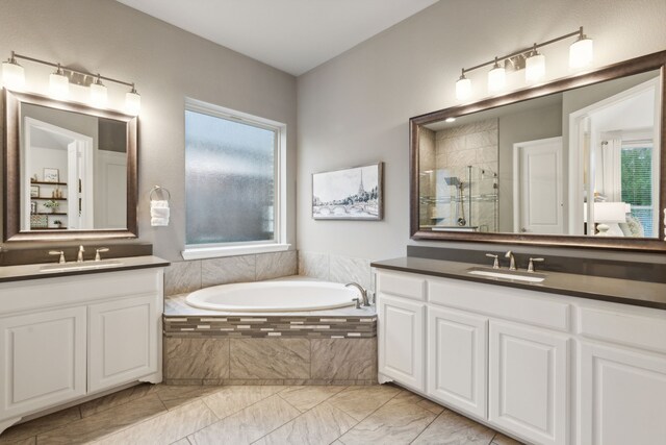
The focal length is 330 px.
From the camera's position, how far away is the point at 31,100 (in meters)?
2.09

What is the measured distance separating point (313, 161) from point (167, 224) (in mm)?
1547

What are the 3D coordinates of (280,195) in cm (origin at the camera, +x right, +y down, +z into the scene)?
(-58, -30, 362)

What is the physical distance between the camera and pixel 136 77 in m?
2.53

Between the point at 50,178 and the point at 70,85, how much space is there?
64cm

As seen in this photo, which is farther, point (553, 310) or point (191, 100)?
point (191, 100)

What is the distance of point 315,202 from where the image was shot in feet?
11.1

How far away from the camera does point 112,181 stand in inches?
95.0

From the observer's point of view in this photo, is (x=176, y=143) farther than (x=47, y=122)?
Yes

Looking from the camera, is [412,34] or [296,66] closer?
[412,34]

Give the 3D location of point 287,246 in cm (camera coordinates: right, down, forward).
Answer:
(-49, 26, 352)

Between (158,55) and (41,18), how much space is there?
2.33 ft

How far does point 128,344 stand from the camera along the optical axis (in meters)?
2.08

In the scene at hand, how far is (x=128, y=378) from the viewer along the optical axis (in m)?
2.08

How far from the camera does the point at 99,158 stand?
2.36 meters

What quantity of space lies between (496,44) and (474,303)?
5.48 ft

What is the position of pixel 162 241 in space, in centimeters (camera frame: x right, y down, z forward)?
(-139, 15, 268)

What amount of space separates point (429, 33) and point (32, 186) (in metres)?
2.95

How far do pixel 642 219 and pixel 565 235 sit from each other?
1.08 ft

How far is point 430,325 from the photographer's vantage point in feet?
6.36

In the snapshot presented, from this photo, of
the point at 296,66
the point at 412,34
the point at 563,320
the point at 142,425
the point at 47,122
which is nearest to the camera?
the point at 563,320

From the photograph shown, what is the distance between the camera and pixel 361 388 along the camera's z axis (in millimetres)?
2213

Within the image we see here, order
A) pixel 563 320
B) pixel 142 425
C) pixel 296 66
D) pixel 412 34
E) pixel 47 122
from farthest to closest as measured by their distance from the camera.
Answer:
pixel 296 66 > pixel 412 34 > pixel 47 122 > pixel 142 425 > pixel 563 320
